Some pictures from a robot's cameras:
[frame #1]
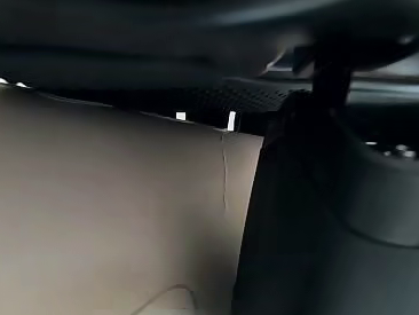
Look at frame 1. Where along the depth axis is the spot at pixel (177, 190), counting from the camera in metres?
approx. 0.084 m
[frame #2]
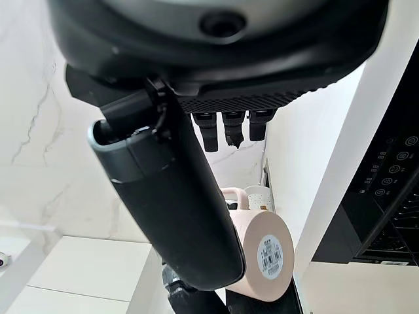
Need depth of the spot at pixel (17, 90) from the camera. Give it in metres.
approx. 0.785 m
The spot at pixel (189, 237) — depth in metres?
approx. 0.071 m
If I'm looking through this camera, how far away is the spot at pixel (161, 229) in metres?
approx. 0.068 m
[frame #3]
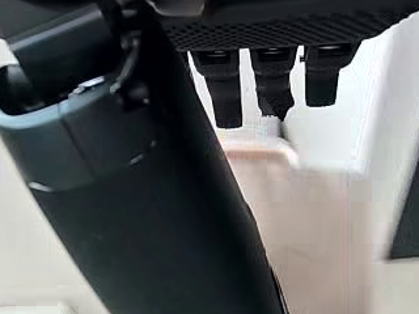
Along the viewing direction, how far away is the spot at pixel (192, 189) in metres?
approx. 0.066 m
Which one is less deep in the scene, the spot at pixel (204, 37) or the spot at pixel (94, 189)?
the spot at pixel (94, 189)
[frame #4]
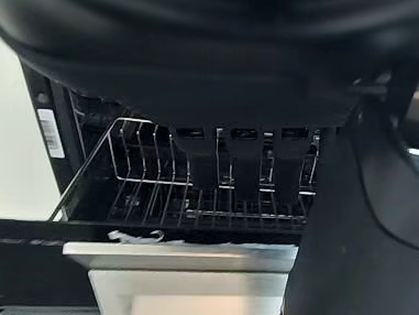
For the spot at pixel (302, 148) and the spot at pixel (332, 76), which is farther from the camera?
the spot at pixel (302, 148)
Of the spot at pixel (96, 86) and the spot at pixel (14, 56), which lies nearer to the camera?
the spot at pixel (96, 86)
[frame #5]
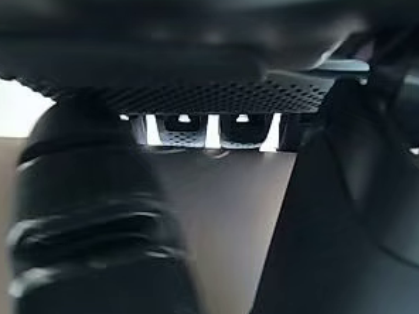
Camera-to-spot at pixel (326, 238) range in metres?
approx. 0.063 m
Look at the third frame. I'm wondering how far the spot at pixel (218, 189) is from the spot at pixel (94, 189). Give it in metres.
approx. 0.022 m
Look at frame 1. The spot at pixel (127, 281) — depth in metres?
approx. 0.076 m
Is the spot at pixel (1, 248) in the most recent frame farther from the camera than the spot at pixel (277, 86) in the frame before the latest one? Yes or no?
yes
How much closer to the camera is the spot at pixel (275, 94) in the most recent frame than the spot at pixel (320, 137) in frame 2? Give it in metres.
0.219 m
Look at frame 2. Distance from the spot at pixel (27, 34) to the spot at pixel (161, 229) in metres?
approx. 0.989 m
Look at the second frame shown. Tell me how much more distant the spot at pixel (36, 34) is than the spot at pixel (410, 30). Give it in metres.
approx. 0.502 m
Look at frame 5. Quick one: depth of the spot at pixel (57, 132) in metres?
approx. 0.078 m
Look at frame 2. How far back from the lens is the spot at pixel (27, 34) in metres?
approx. 0.671 m
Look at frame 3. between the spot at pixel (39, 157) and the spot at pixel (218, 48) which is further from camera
the spot at pixel (218, 48)
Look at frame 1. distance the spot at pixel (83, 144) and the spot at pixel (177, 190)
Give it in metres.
approx. 0.025 m
